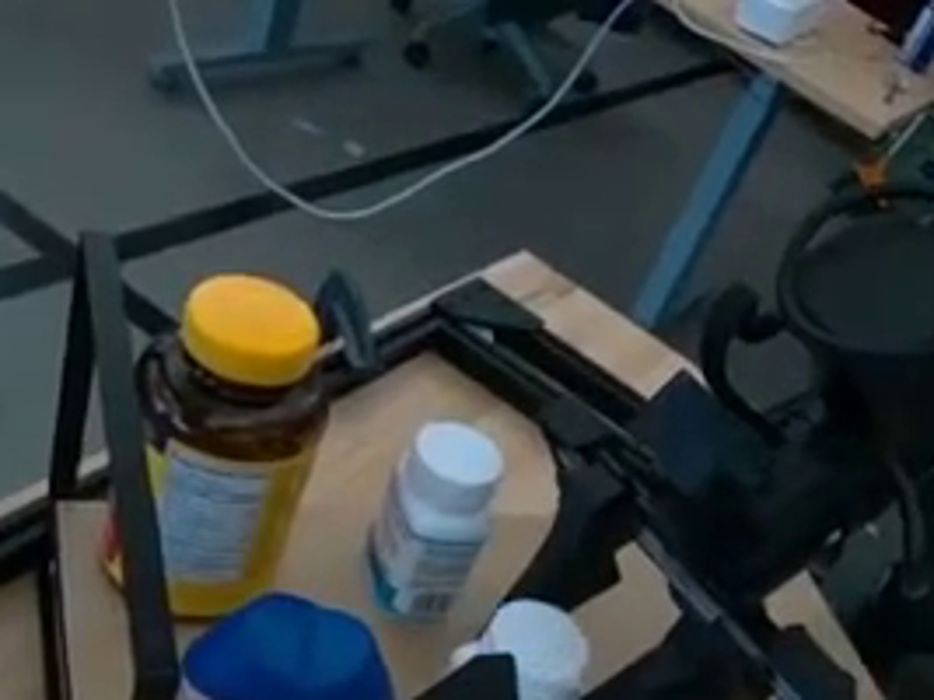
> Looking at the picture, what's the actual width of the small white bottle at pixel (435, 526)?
That'd be about 4.5 cm.
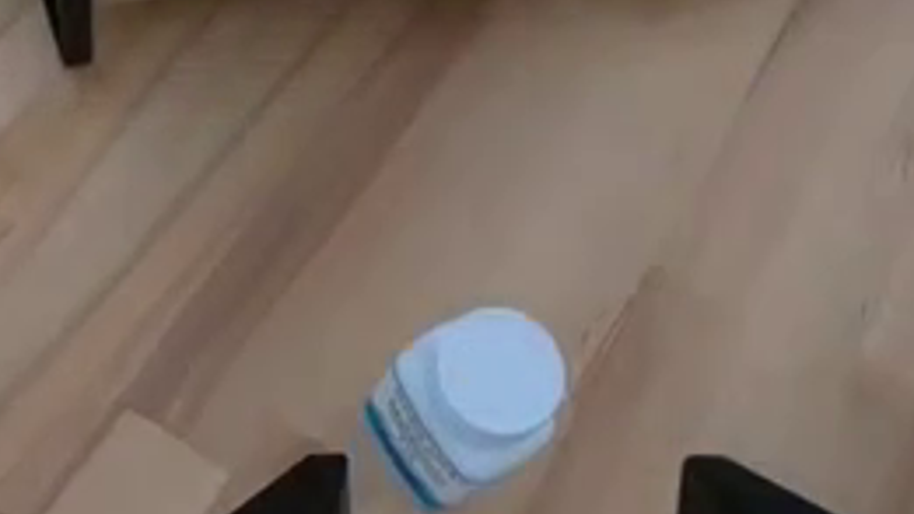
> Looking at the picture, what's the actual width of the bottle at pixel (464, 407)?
That'd be about 4.8 cm.
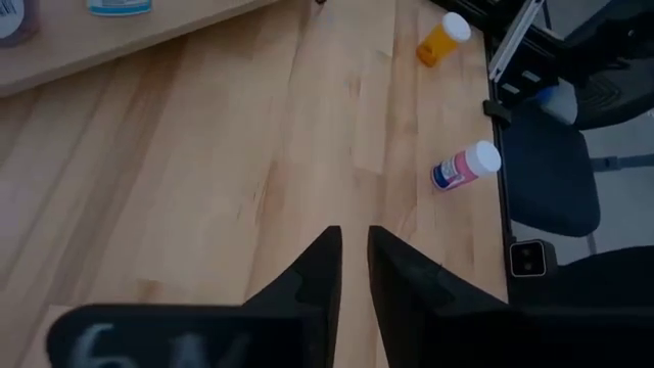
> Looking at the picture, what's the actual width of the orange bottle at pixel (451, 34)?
That'd be about 4.2 cm.
